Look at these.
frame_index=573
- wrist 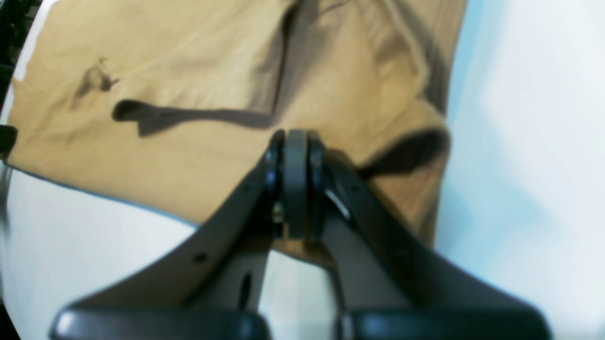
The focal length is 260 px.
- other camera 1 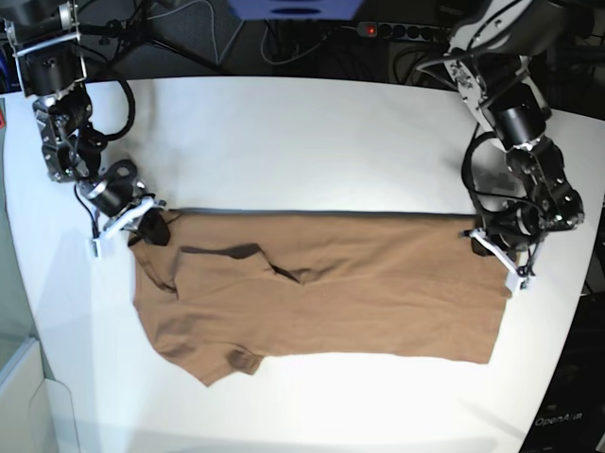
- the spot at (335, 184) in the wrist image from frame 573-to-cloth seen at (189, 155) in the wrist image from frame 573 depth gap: 7.6 cm
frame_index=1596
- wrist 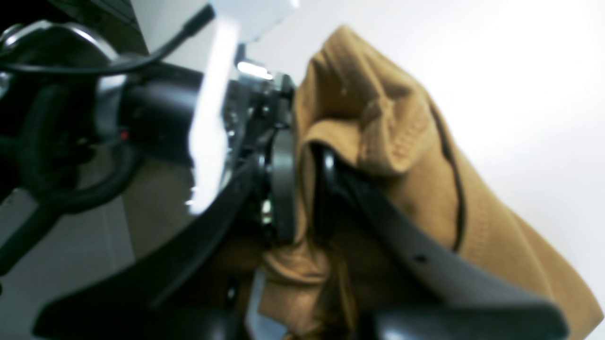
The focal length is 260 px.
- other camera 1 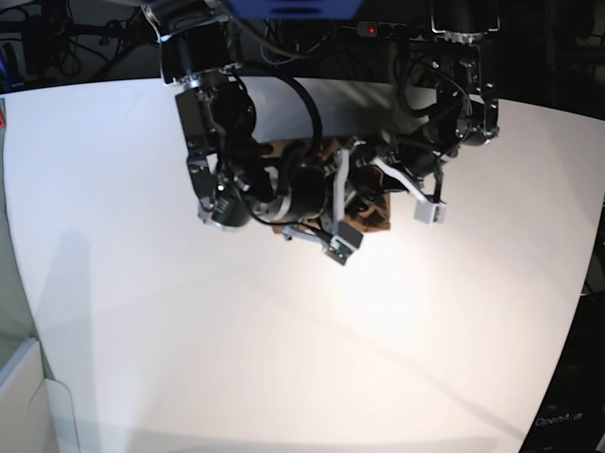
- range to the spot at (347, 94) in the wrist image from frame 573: 12.1 cm
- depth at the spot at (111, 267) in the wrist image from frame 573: 19.6 cm
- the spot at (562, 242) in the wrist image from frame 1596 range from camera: 13.9 cm
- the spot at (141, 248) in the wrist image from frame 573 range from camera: 18.2 cm
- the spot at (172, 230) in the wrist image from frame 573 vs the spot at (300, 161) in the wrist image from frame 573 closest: the spot at (300, 161) in the wrist image from frame 573
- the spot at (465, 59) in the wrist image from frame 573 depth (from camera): 10.8 cm
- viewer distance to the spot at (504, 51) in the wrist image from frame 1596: 16.0 cm
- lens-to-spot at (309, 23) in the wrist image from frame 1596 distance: 21.2 cm
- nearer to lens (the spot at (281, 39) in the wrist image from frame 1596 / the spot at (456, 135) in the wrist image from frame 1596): the spot at (456, 135) in the wrist image from frame 1596
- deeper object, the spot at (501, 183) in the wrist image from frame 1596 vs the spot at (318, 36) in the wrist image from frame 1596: the spot at (318, 36) in the wrist image from frame 1596
